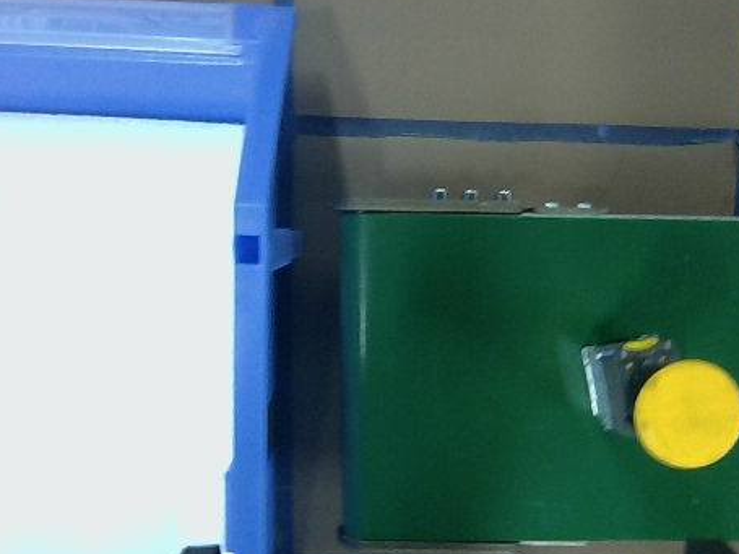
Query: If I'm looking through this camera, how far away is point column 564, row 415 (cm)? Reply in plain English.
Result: From where the picture was taken, point column 564, row 415 is about 32.8 centimetres away.
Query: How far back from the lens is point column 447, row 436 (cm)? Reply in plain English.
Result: The estimated depth of point column 447, row 436 from the camera is 32.9 centimetres.
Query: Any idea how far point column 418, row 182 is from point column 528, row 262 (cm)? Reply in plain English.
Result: distance from point column 418, row 182 to point column 528, row 262 is roughly 9.2 centimetres
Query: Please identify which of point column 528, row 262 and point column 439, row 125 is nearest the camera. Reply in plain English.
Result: Between point column 528, row 262 and point column 439, row 125, the one more in the foreground is point column 528, row 262.
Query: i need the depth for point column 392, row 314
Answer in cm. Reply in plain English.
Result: Point column 392, row 314 is at a depth of 32.5 centimetres.
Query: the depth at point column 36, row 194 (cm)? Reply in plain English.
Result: The range from the camera to point column 36, row 194 is 36.1 centimetres.
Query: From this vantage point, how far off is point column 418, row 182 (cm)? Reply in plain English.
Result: The estimated depth of point column 418, row 182 from the camera is 39.3 centimetres.
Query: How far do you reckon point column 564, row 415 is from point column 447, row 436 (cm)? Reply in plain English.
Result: Point column 447, row 436 lies at a distance from point column 564, row 415 of about 5.2 centimetres.
